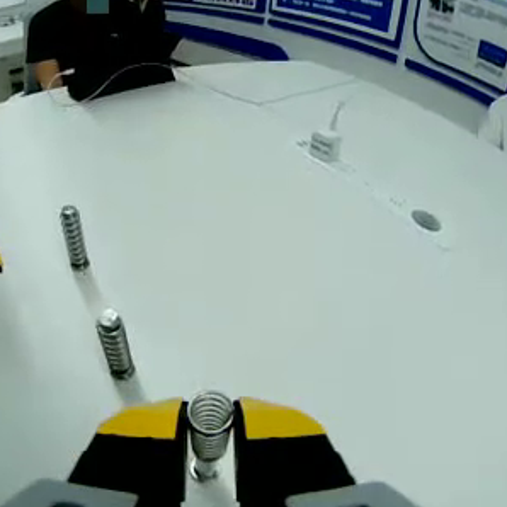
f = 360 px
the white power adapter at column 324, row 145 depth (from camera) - 451 millimetres.
